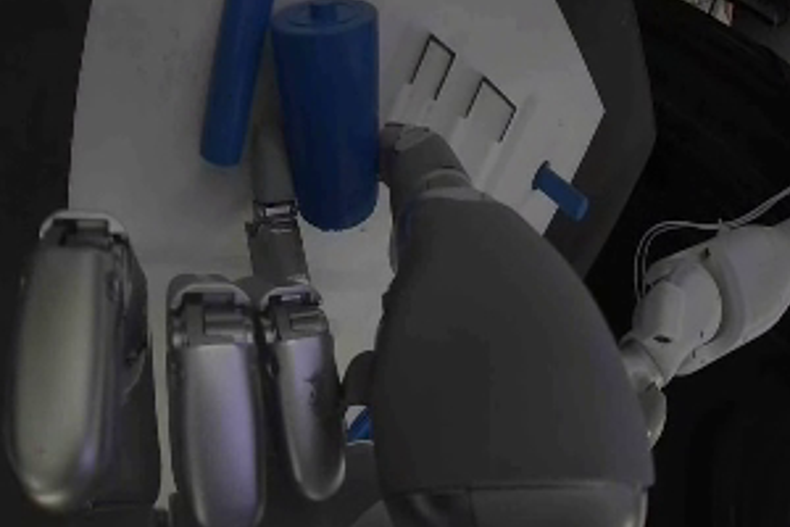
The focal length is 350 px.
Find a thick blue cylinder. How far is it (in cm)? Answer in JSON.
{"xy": [330, 46], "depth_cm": 9.3}
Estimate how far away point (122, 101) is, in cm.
9.6
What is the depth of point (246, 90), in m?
0.108
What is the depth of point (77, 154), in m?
0.095
